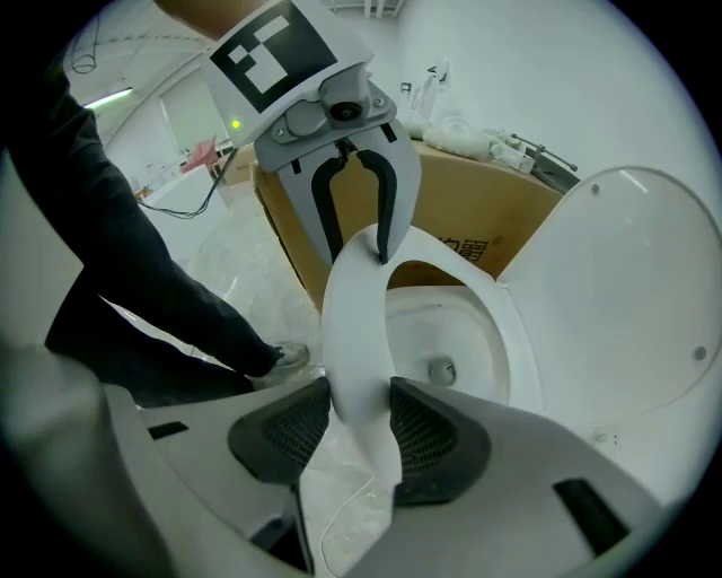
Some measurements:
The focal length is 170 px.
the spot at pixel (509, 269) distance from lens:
13.2in
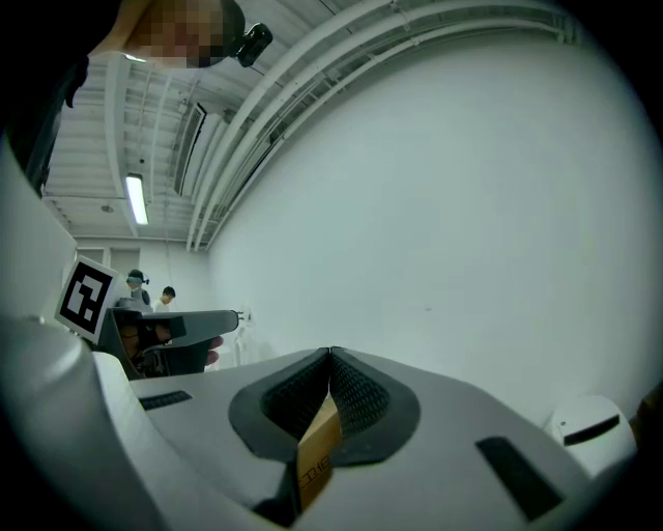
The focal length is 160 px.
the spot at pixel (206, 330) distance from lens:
4.6in
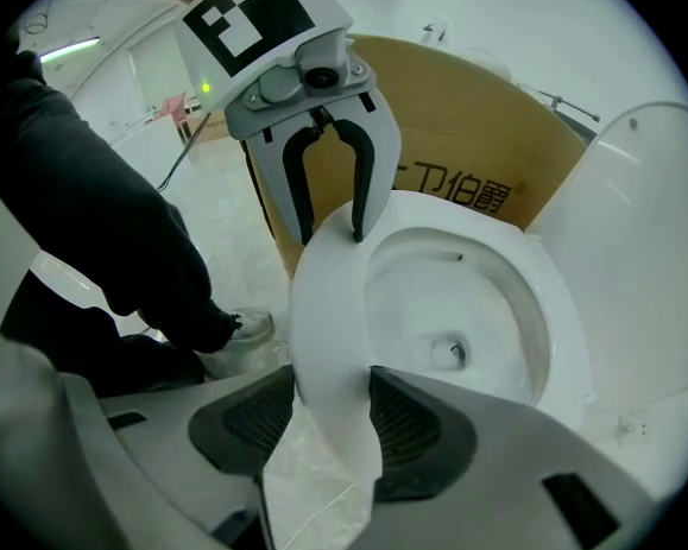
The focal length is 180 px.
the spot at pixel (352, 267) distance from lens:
5.2in
